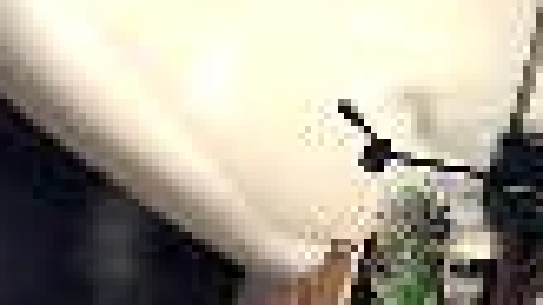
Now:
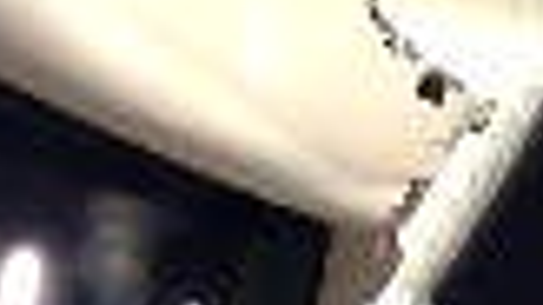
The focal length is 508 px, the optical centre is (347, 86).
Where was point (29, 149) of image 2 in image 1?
out of view
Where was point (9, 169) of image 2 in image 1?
out of view
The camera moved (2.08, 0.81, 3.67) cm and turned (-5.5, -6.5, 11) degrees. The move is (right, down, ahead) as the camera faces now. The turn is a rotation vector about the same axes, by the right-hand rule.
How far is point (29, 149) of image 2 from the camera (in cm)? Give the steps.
Match in image 1: out of view, so can't triangulate
Estimated depth ≈ 345.3 cm
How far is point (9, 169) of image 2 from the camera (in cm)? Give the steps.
Match in image 1: out of view, so can't triangulate
Estimated depth ≈ 329.5 cm
